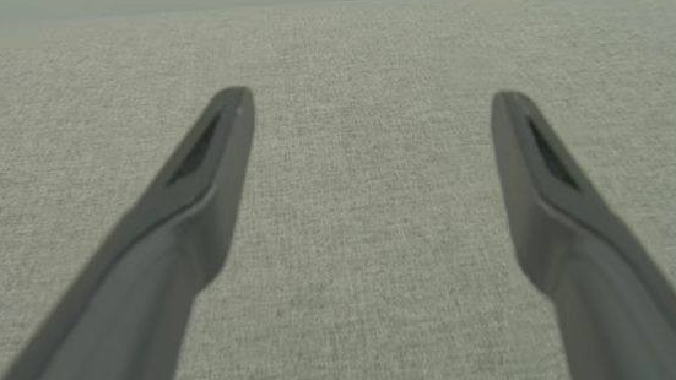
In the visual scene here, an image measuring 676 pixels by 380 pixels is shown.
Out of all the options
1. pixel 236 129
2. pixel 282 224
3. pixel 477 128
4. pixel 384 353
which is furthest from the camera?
pixel 477 128

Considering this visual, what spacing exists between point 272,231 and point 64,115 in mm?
117

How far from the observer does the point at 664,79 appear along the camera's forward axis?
0.268 metres

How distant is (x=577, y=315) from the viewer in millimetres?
75

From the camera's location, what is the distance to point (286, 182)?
22.5 centimetres

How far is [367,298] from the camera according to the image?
0.620 ft

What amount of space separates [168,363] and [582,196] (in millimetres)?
57

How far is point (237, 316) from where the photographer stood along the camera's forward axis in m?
0.186

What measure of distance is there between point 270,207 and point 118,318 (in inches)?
5.71

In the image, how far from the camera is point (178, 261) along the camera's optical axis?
80 millimetres

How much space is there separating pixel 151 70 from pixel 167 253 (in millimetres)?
226

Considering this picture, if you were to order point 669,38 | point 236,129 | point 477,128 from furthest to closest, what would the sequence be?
point 669,38 > point 477,128 > point 236,129

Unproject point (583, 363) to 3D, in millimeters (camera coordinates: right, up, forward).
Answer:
(29, -20, 74)

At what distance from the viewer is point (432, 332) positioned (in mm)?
180

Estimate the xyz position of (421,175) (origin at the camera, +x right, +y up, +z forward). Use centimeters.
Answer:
(3.1, 0.6, 22.5)

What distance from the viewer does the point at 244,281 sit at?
19.4cm

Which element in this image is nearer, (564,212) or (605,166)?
(564,212)

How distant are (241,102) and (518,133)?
0.148ft

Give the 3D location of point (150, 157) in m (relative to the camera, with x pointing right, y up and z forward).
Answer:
(-0.073, 0.013, 0.235)

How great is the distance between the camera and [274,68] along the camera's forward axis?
281mm

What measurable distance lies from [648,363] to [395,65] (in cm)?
23.1

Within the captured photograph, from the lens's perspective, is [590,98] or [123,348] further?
[590,98]

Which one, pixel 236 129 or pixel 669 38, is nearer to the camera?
pixel 236 129
